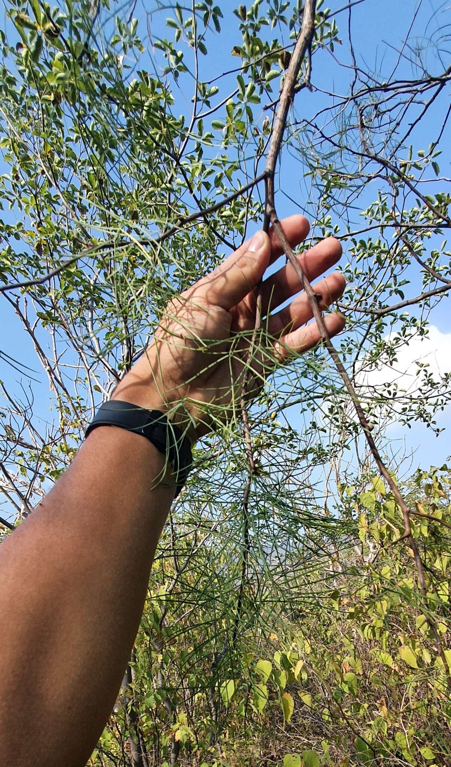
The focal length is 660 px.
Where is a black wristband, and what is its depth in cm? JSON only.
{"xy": [151, 433], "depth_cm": 40.9}
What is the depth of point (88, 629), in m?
0.342
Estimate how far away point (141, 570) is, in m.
0.374
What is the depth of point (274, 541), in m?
0.386
